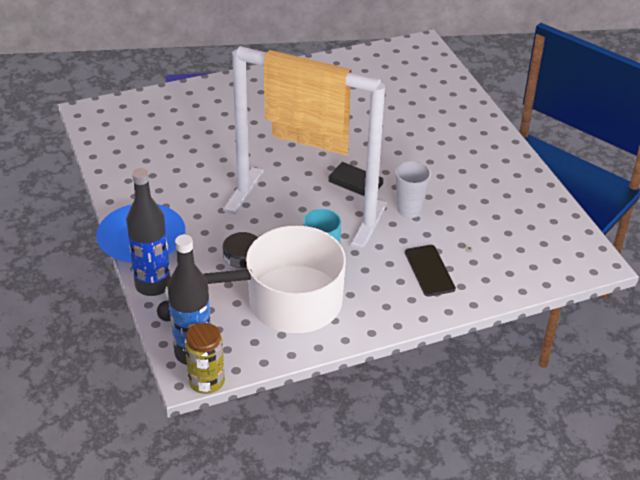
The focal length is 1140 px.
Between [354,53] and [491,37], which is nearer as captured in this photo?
[354,53]

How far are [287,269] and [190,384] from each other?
0.375 metres

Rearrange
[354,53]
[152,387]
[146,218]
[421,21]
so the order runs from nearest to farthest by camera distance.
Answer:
[146,218]
[354,53]
[152,387]
[421,21]

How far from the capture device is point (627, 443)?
3.225m

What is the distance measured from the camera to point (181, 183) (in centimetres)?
263.5

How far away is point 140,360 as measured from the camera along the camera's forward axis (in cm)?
341.9

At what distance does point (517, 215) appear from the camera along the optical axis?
8.445ft

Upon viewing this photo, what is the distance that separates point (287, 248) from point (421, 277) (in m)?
0.291

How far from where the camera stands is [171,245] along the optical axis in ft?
8.075

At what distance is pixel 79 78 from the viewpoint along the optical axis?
4484 millimetres

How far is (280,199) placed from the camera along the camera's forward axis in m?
2.600

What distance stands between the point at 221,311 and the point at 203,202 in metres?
0.346

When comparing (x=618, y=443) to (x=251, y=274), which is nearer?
(x=251, y=274)

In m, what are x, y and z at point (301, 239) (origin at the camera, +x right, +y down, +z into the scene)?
(-0.039, -0.001, 2.384)

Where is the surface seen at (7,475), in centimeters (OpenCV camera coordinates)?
(-85.5, 64.4, 310.7)

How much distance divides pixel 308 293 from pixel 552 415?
1342 millimetres

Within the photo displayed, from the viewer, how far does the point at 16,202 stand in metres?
3.935
